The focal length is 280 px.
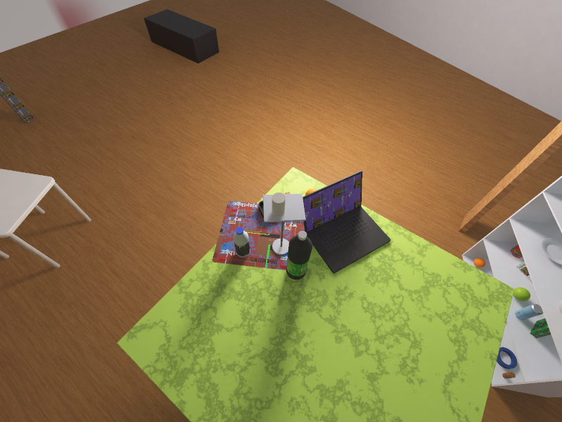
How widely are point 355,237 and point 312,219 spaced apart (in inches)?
8.85

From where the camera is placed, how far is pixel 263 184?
2364 mm

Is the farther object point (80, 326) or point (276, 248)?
point (80, 326)

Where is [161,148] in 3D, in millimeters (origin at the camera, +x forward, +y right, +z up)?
(2578, -1112, 579)

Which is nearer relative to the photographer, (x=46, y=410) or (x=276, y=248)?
(x=276, y=248)

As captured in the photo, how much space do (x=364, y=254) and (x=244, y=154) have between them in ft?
5.432

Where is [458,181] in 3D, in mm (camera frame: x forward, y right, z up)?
(2447, 1566, 258)

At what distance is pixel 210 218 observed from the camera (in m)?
2.152

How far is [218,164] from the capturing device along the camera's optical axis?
2.486m

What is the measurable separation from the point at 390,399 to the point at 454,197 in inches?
75.38

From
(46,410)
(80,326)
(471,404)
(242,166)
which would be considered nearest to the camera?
(471,404)

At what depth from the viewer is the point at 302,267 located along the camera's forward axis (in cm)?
109.2

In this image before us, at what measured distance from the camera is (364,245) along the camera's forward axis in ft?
4.216

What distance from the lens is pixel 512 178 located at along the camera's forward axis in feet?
5.549

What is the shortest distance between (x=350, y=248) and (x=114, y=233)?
68.16 inches

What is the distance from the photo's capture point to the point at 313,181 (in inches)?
59.78

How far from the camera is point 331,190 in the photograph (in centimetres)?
125.5
